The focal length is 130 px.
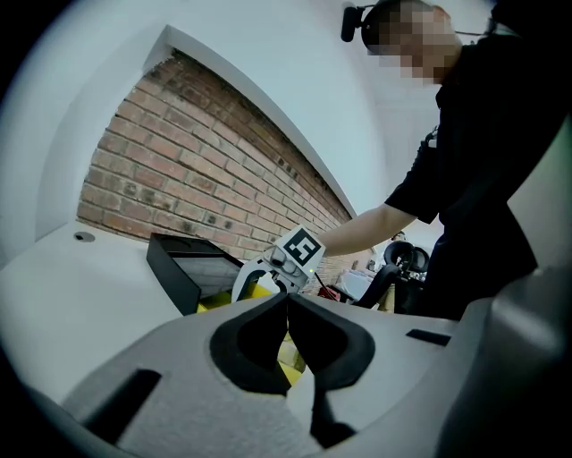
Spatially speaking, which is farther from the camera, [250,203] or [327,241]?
[250,203]

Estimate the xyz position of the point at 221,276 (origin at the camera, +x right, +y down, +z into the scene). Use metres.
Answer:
(-0.156, 0.118, 0.298)

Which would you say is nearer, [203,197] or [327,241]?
[327,241]

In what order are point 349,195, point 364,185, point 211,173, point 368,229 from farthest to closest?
point 364,185
point 349,195
point 211,173
point 368,229

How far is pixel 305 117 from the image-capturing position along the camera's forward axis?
21.36 inches

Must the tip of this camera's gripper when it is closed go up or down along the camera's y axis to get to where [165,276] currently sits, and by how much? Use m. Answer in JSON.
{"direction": "down", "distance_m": 0.051}

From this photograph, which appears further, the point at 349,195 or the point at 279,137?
the point at 349,195

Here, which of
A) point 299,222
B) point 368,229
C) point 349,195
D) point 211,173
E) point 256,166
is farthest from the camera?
point 349,195

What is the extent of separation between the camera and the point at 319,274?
1382 mm

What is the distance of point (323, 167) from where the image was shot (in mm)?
784

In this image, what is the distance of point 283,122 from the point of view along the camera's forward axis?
1.700 feet

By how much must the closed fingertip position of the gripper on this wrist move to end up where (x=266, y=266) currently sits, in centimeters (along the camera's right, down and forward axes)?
(-4.5, 2.0, 14.4)

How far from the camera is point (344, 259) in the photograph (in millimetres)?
1933

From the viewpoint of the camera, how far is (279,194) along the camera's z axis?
0.745m

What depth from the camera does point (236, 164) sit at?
1.759ft

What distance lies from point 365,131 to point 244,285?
1729mm

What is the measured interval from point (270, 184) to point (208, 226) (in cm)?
36.8

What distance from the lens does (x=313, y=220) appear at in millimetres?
1045

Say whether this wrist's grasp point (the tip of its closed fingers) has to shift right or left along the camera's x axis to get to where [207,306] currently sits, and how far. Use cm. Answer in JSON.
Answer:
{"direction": "left", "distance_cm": 16.1}

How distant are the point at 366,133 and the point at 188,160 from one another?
166.6 cm

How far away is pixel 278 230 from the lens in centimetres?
80.6

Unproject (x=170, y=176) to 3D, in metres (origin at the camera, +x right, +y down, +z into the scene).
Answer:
(-0.406, -0.181, 0.373)

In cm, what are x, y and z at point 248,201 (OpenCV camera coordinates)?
(-17.9, -12.6, 62.2)

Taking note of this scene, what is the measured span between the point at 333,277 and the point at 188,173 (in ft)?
6.398

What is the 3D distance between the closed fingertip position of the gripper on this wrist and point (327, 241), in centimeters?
27.3

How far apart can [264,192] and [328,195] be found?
0.661 meters

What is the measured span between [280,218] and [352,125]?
0.999 metres
